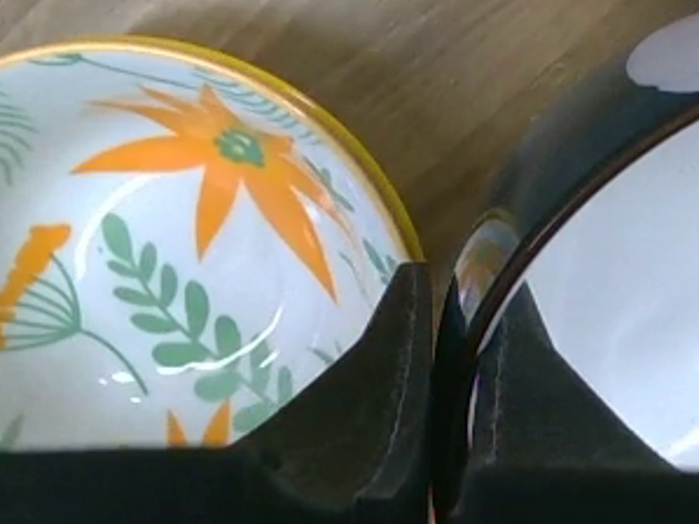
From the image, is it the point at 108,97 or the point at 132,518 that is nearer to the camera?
the point at 132,518

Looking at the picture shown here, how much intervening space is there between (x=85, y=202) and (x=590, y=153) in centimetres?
16.1

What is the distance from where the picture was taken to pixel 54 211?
23.3cm

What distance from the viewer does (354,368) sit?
10.3 centimetres

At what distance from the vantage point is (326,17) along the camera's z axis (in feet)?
0.77

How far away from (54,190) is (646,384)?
146 mm

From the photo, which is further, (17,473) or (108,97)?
(108,97)

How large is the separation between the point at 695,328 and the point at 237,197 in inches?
4.66

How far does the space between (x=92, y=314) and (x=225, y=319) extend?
0.107 feet

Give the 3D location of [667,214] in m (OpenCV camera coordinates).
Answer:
(0.052, -0.008, 0.145)

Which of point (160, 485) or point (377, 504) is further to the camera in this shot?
point (377, 504)

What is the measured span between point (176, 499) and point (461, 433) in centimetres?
5.8

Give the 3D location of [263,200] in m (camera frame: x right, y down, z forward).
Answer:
(-0.020, -0.015, 0.229)

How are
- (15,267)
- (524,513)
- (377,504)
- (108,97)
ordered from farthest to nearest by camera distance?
(15,267)
(108,97)
(377,504)
(524,513)

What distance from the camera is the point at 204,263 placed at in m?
0.24

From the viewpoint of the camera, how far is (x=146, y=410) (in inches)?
9.68

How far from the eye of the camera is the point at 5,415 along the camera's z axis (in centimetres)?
23.1

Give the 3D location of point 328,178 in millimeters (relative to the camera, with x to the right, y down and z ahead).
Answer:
(-4, -17, 194)

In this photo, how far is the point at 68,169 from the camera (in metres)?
0.23

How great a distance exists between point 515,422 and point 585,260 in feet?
0.22

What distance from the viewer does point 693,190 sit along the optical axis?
14.3cm

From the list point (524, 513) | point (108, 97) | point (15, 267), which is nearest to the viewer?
point (524, 513)

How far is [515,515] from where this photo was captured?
3.3 cm
